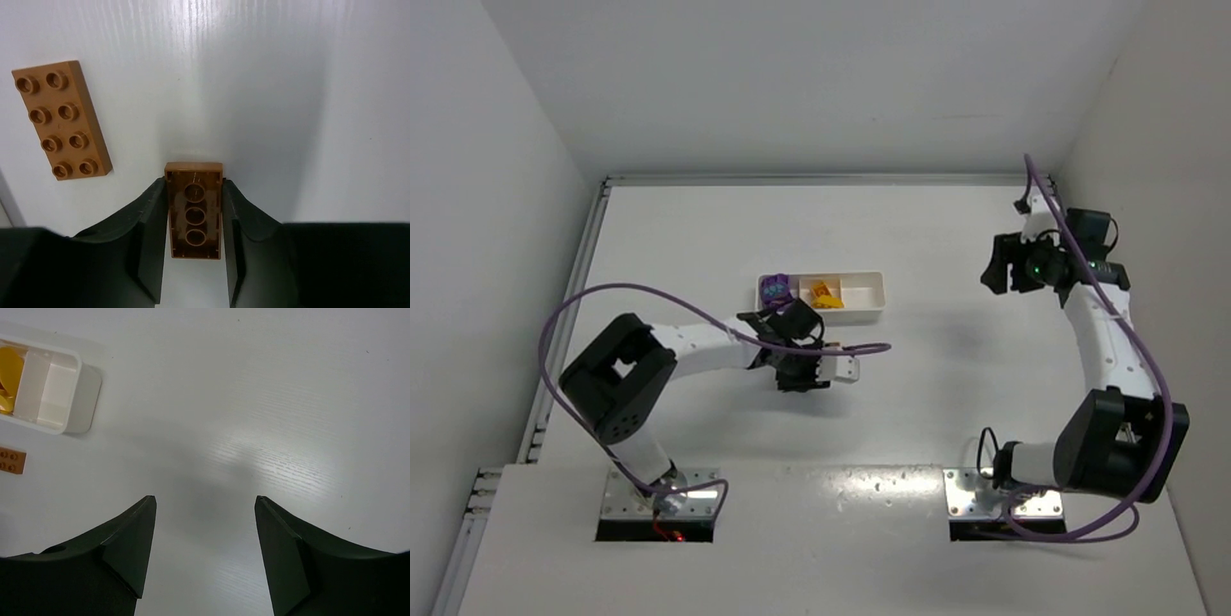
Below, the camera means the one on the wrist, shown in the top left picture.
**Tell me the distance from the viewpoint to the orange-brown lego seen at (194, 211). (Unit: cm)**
About 14.7 cm

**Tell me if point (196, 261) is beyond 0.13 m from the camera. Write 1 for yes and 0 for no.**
1

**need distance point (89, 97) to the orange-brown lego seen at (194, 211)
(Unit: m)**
About 0.086 m

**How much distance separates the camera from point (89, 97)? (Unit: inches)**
About 5.3 in

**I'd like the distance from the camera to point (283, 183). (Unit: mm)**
About 147 mm

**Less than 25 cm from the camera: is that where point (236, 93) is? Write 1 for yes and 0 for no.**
1

